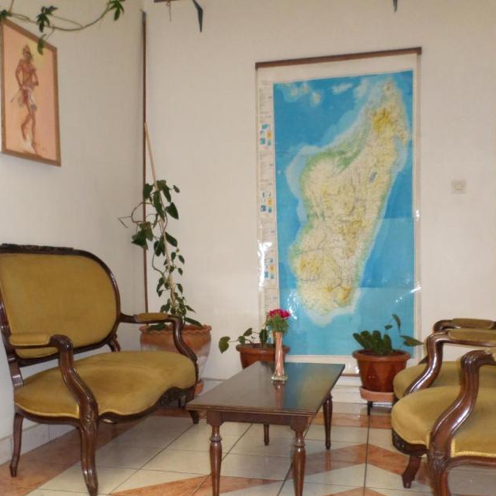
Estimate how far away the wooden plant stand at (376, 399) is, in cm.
404.3
